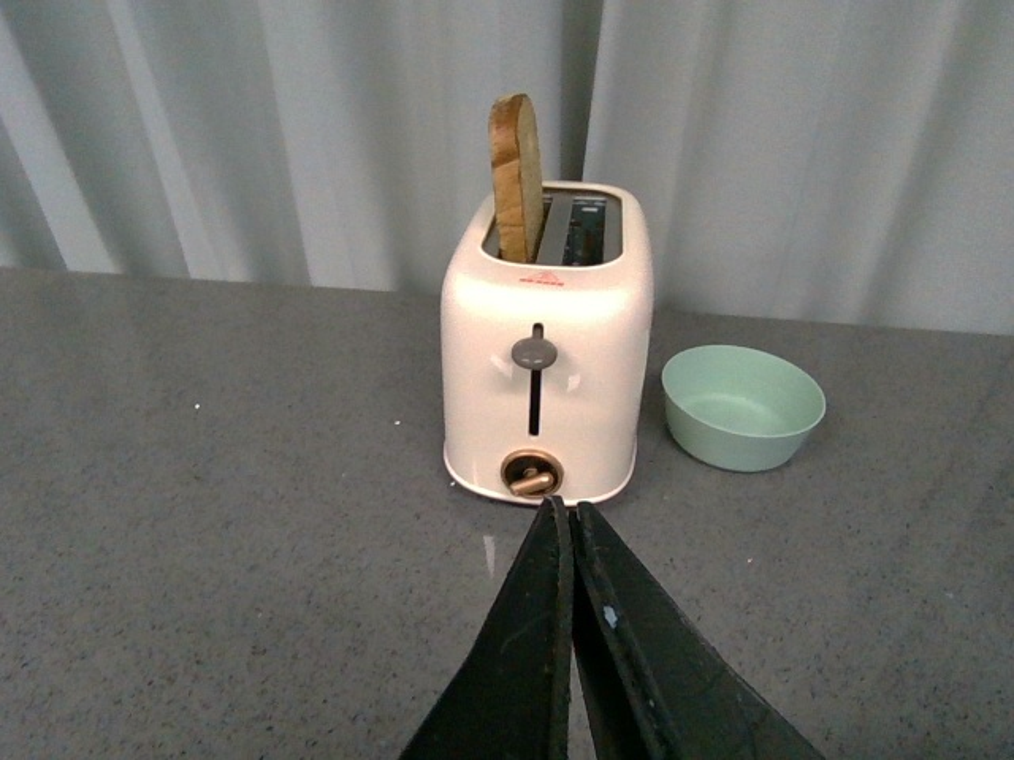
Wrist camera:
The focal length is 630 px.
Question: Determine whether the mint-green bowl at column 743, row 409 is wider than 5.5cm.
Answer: Yes.

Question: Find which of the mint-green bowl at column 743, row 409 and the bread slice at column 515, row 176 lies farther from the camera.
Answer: The mint-green bowl.

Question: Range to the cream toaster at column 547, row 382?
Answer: Around 35.8cm.

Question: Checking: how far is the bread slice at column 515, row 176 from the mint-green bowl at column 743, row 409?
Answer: Around 28.3cm.

